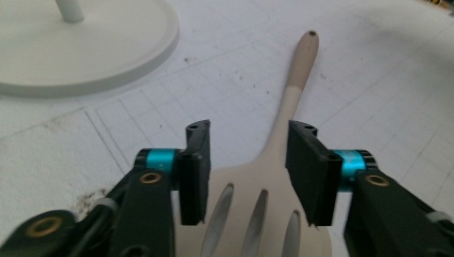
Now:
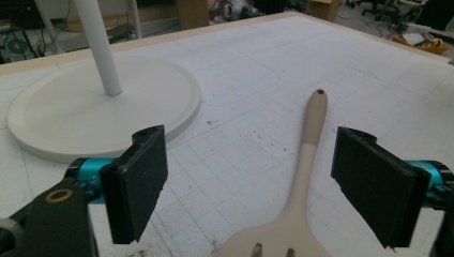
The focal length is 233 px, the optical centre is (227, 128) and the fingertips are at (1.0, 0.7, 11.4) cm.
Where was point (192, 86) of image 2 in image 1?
[168, 18]
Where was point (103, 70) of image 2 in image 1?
out of view
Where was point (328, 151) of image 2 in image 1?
[314, 97]
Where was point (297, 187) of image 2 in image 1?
[277, 131]
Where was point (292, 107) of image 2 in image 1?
[280, 49]
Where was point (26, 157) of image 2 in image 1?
out of view
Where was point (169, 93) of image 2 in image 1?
[142, 24]
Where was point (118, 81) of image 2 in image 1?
[78, 5]
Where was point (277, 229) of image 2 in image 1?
[252, 171]
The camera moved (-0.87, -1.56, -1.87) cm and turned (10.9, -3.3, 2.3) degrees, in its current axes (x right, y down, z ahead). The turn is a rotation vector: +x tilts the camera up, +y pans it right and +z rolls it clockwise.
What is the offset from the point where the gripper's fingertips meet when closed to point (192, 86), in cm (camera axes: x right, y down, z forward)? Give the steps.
Same point in image 1: (168, 18)
Lens distortion: small
Without the rotation = (168, 18) rotated by (-10.9, 3.3, -2.3) degrees = (182, 71)
Disparity in y = 71 - 86 = -15 px
Pixels from centre = 71 - 128 = -57 px
Depth = (focal length · move down - pixels from centre · move ahead) / disparity = (233 · (-1.56) - (-57) · (-1.87)) / (-15) = (-363.48 - 106.59) / (-15) = -470.07 / (-15) = 31.3 cm
Right of the camera = (x - centre x) · depth / focal length = (192 - 227) · 31.3 / 233 = -4.7 cm
Down from the camera = (y - centre y) · depth / focal length = (86 - 128) · 31.3 / 233 = -5.6 cm
From the fingertips = (right, down, depth) - fingertips = (-4.7, -5.6, 31.3) - (1.0, 0.7, 11.4) = (-5.7, -6.3, 19.9) cm
Would the fingertips close on that exact spot? no
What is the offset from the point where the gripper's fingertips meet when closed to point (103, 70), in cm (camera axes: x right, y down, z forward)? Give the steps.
Same point in image 1: out of view, so can't triangulate
Estimated depth ≈ 25.6 cm
Right of the camera = (x - centre x) · depth / focal length = (103 - 227) · 25.6 / 233 = -13.6 cm
Down from the camera = (y - centre y) · depth / focal length = (70 - 128) · 25.6 / 233 = -6.4 cm
From the fingertips = (right, down, depth) - fingertips = (-13.6, -6.4, 25.6) - (1.0, 0.7, 11.4) = (-14.6, -7.1, 14.2) cm
Would the fingertips close on that exact spot? no
